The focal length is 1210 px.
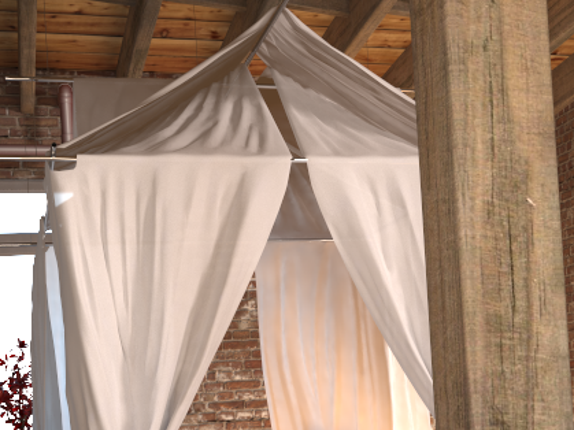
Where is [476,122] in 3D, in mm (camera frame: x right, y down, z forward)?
(476, -237, 3094)

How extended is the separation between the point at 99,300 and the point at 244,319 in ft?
12.1

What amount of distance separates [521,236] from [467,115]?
13.1 inches

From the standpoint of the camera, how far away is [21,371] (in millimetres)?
7931

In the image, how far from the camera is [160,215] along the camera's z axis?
4595 millimetres

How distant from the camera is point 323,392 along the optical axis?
6889 mm

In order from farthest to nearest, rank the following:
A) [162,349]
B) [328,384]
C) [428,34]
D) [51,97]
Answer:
[51,97] > [328,384] > [162,349] > [428,34]

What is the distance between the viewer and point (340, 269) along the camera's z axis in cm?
704

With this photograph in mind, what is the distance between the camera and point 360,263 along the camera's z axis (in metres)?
4.75

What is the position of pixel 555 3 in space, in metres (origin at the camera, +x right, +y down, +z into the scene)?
(1.56, -1.24, 7.13)

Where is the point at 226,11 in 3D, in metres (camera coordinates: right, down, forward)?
(-0.33, -1.15, 7.31)

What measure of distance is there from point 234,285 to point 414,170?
2.78ft

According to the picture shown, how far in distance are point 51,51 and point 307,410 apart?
9.05 feet

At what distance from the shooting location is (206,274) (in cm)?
466

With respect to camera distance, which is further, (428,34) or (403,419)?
(403,419)

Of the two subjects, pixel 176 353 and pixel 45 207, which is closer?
pixel 176 353

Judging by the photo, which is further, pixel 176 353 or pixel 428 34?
pixel 176 353

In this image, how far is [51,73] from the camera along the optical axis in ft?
26.9

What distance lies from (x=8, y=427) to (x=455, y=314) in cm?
537

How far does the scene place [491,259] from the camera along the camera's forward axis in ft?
9.98

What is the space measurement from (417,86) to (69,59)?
5.00 meters

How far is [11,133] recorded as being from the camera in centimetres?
808

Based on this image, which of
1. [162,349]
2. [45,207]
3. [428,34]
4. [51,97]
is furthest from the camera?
[51,97]
